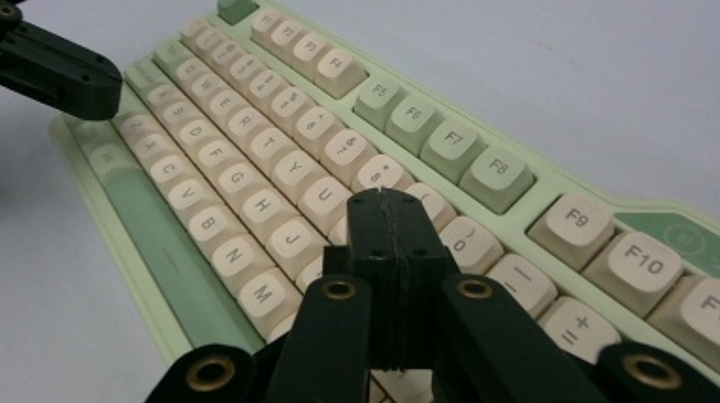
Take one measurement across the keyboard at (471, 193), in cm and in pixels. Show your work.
Real size ~ 24.8 cm
Edges: (69, 165), (692, 209)
Size in pixels = sqrt((692 - 69)**2 + (209 - 165)**2) = 625 px
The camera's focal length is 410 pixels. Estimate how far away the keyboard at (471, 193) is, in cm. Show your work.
Depth = focal length * real size / size in pixels = 410 * 24.8 / 625 = 16.3 cm
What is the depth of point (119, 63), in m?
0.28
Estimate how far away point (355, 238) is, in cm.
8.1
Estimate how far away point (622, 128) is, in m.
0.18
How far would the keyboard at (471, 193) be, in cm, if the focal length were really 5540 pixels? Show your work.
Depth = focal length * real size / size in pixels = 5540 * 24.8 / 625 = 219.8 cm
